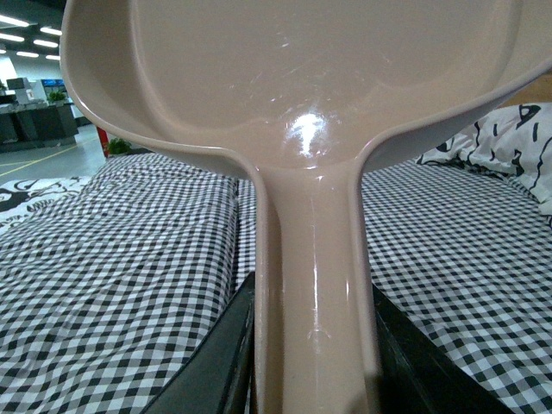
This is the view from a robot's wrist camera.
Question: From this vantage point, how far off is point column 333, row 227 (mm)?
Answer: 94 millimeters

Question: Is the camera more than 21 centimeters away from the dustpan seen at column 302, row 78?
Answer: no

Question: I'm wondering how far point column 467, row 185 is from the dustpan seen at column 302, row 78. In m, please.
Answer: 0.927 meters

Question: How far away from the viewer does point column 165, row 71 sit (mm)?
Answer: 187 millimeters

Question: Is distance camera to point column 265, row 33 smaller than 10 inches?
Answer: yes

